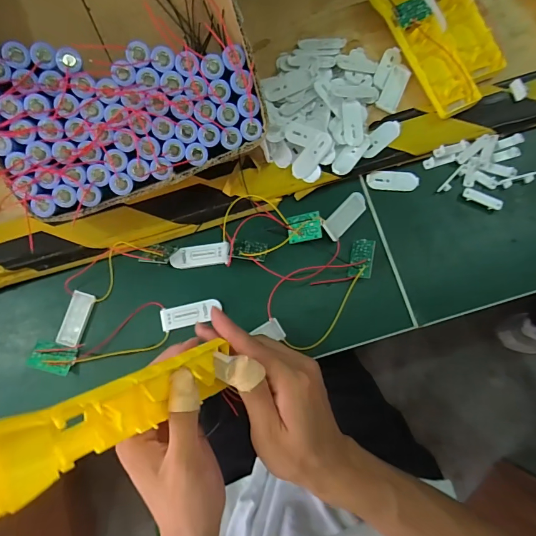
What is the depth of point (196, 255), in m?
0.370
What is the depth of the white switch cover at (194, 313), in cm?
36.0
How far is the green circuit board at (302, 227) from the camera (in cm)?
36.5
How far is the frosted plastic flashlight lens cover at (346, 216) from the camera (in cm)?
36.7
